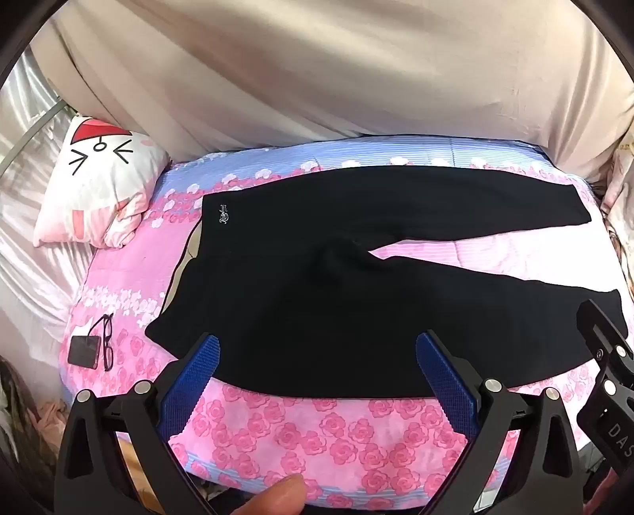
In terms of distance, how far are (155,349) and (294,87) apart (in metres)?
0.517

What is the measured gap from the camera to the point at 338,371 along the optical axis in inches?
10.82

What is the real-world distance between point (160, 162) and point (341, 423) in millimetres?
738

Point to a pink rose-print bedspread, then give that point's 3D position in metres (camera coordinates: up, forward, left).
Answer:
(317,436), at (-0.201, 0.240, 0.001)

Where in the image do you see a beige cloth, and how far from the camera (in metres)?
(317, 79), 0.326 metres

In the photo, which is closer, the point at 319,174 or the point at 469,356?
the point at 469,356

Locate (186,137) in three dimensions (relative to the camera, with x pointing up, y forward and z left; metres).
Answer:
(0.338, 0.511, 0.346)

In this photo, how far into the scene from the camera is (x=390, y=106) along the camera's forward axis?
0.369 meters

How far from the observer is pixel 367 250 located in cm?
36.1

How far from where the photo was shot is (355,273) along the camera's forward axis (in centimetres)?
32.8

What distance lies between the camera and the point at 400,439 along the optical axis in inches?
8.70

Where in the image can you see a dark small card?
(84, 350)

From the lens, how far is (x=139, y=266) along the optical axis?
0.440m

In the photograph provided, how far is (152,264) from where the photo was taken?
0.434m

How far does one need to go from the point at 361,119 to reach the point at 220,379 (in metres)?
0.521

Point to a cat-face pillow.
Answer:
(99, 178)

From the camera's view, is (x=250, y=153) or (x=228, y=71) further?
(x=250, y=153)

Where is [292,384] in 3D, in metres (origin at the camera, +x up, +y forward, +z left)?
(-0.146, 0.275, 0.031)

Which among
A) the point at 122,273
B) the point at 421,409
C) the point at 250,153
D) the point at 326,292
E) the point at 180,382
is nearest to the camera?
the point at 180,382

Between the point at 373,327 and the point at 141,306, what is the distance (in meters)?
0.421

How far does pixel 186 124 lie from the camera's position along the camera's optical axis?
1.534 ft
